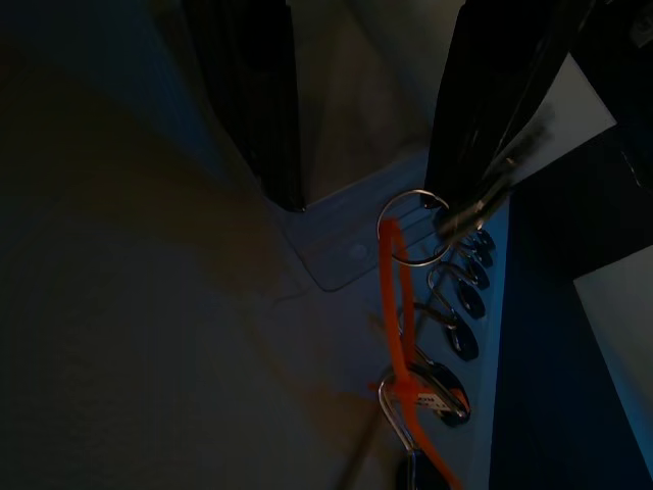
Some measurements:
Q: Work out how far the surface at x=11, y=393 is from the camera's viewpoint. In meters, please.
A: 0.087 m
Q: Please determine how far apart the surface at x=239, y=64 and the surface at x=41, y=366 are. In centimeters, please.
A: 8.2 cm
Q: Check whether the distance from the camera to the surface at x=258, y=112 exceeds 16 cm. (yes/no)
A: no
